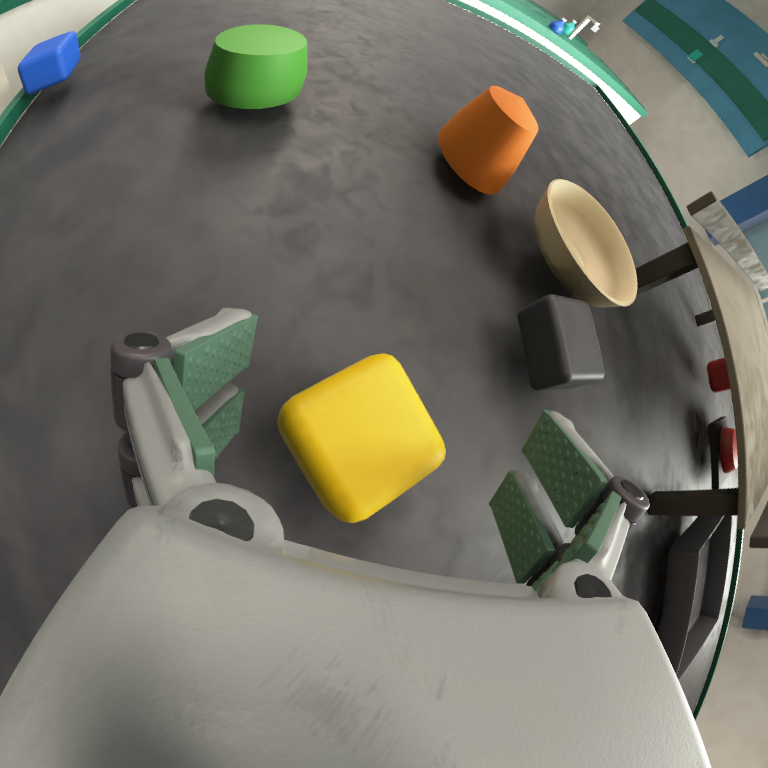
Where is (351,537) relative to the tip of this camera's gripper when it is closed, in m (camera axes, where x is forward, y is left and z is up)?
(0.052, 0.020, -0.072)

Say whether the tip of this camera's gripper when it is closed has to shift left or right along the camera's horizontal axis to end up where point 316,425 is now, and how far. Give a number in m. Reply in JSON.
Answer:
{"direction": "left", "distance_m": 0.027}

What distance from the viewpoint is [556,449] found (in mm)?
109

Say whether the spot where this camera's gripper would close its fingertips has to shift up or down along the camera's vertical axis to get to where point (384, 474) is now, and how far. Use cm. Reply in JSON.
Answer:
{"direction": "down", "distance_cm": 2.2}

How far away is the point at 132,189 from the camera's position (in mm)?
166

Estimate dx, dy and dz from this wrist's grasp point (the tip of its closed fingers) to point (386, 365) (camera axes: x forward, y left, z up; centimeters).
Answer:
(1.7, 0.0, 2.2)

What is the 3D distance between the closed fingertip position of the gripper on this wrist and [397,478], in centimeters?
2.6

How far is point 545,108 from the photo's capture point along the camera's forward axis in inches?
16.77

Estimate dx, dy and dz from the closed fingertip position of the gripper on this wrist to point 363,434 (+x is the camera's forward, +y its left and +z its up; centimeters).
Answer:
(0.7, 1.0, -0.6)

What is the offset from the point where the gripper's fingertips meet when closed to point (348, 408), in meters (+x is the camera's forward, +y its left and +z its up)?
(0.007, 0.015, 0.005)

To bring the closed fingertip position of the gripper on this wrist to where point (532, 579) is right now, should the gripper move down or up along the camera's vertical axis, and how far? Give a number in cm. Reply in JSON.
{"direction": "down", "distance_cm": 5.4}

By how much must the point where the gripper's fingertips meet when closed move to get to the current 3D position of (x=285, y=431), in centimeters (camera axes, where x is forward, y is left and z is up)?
(0.3, 4.1, -0.4)

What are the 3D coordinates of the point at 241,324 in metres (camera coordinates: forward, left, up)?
(0.101, 0.045, 0.019)

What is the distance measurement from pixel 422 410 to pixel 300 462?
0.186 feet

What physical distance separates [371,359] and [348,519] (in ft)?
0.223

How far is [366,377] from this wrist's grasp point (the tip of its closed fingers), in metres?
0.023

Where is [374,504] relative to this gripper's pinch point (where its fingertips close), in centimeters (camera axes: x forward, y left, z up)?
(0.4, 0.5, -3.4)

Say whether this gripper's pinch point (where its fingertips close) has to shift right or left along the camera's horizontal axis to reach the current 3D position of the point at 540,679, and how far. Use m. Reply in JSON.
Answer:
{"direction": "right", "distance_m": 0.016}

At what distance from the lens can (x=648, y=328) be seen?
1.188 feet

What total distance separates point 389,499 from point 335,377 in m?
0.055
